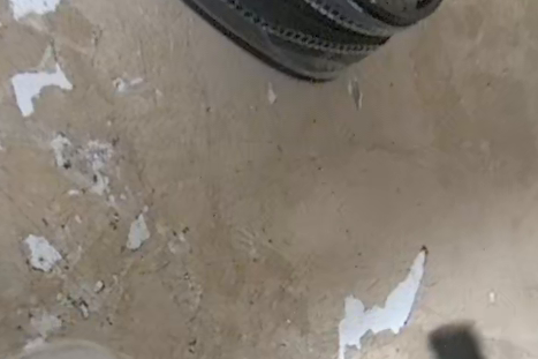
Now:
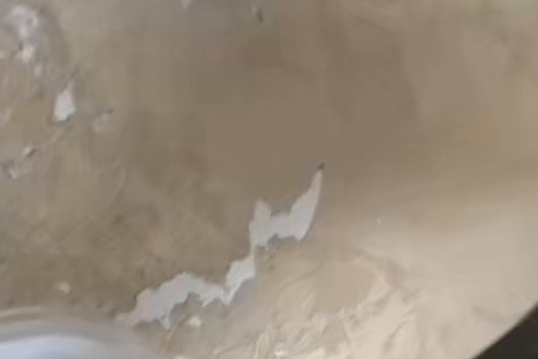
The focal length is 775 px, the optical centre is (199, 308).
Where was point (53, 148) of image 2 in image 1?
[125, 279]
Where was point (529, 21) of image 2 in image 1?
out of view
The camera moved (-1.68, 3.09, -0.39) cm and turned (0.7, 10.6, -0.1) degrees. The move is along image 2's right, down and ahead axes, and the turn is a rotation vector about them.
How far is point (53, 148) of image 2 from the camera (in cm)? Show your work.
Same point in image 1: (125, 279)
Lens distortion: small, but non-square pixels can throw off triangulation
Depth by eye ≈ 18.2 cm
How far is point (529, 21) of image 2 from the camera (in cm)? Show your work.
Same point in image 1: out of view, so can't triangulate
Depth by eye ≈ 48.5 cm
